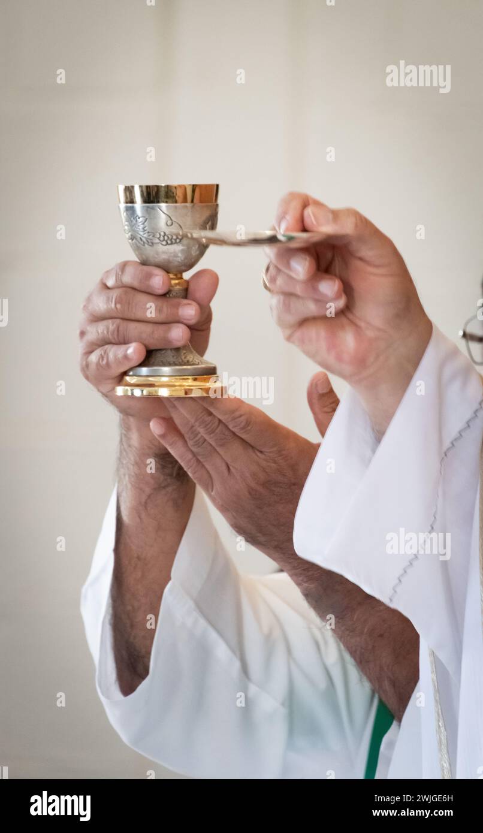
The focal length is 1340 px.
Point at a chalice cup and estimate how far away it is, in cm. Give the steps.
Position in the image: (175, 258)
Edges: (168, 185), (171, 395)
Span in pixels = √((171 - 168)² + (395 - 185)²) = 210 px
Actual span ≈ 19.0 cm
Depth = focal length · actual span / span in pixels = 1340 · 19.0 / 210 = 121.2 cm
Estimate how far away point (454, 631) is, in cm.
114.4
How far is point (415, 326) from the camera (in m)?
1.119
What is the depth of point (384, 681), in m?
1.435
